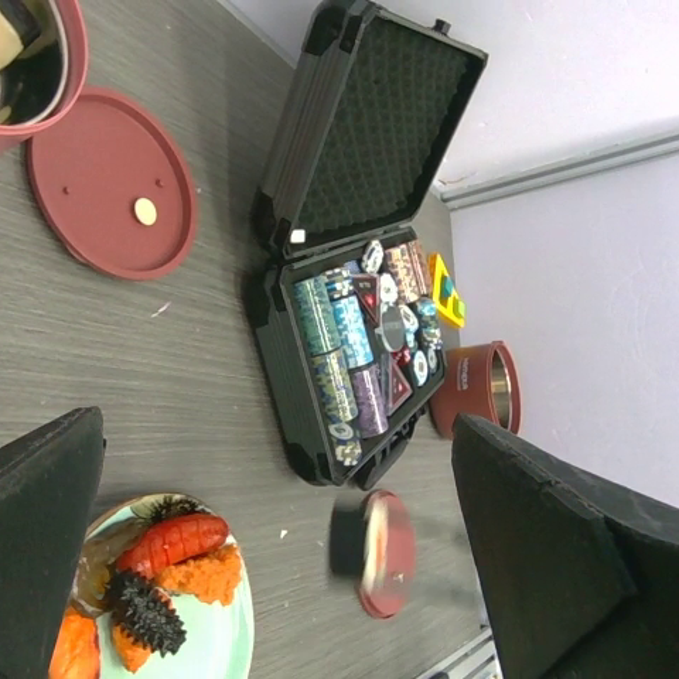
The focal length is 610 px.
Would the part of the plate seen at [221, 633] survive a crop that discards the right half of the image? Yes.
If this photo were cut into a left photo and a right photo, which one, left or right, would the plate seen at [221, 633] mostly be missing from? Right.
